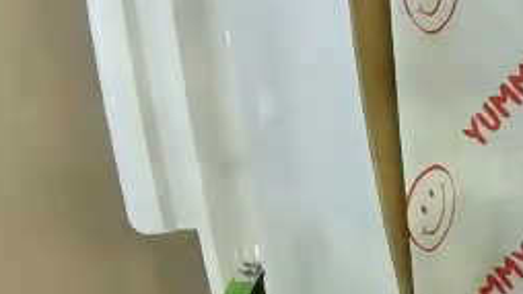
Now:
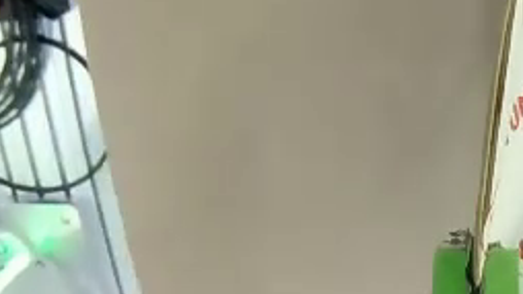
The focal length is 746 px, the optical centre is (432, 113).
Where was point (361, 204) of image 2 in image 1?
out of view
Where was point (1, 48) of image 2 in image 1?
out of view
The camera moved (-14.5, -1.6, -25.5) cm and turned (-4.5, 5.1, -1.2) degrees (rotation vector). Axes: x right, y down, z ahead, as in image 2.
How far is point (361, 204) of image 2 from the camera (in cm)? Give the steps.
In image 1: out of view, so can't triangulate
Depth by eye ~ 45.2 cm
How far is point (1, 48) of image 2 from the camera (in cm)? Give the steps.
In image 1: out of view, so can't triangulate
Depth by eye ~ 55.6 cm
